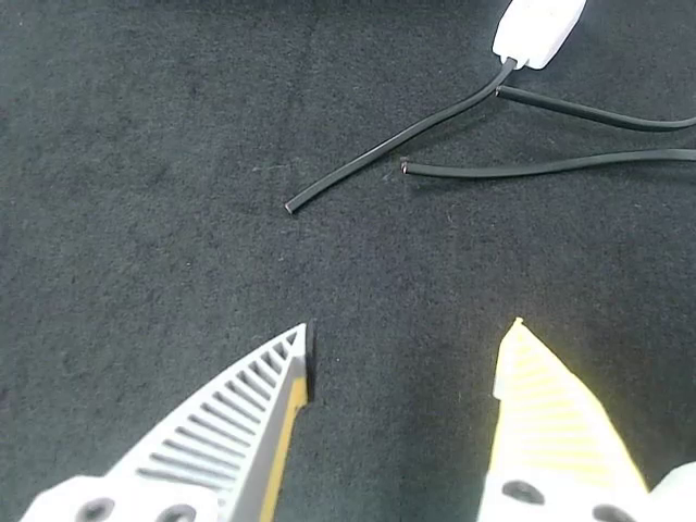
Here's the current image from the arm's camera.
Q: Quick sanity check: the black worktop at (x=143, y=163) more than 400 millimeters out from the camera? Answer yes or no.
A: No.
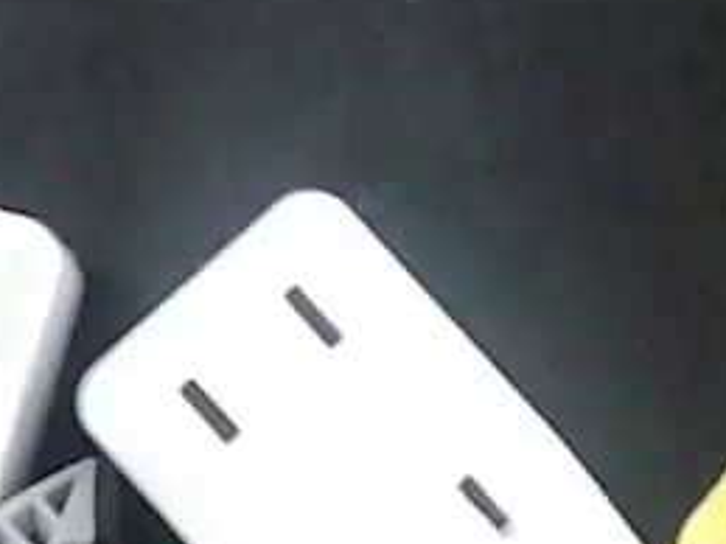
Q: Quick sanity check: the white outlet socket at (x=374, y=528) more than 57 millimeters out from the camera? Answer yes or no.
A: Yes.
